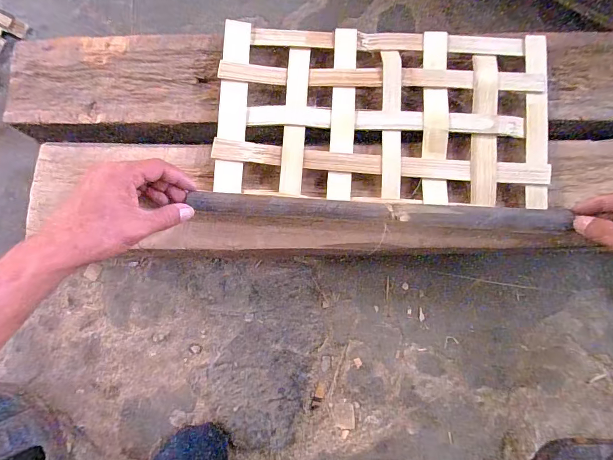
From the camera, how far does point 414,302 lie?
41.4cm

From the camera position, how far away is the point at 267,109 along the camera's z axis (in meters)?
0.385

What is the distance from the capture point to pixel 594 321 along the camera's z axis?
410mm

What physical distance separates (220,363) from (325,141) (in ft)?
0.904

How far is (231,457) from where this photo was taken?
39.2cm

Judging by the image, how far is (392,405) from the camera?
399mm

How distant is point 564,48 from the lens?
1.332 ft

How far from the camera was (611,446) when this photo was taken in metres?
0.383

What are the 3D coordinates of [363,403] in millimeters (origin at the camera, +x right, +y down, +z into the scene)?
(65, 199, 406)

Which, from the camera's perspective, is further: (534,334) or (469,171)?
(534,334)

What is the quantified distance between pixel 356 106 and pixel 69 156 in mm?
313

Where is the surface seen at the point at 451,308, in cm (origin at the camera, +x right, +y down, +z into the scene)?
(16.7, 9.1, 41.0)

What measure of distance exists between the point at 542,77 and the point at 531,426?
1.261ft

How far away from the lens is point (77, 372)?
16.03 inches

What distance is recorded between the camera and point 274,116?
0.384 m

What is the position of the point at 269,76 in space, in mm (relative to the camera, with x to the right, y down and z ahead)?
(-41, -169, 392)

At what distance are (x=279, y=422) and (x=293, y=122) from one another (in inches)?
13.03

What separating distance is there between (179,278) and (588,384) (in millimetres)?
485

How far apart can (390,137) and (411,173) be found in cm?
4.5
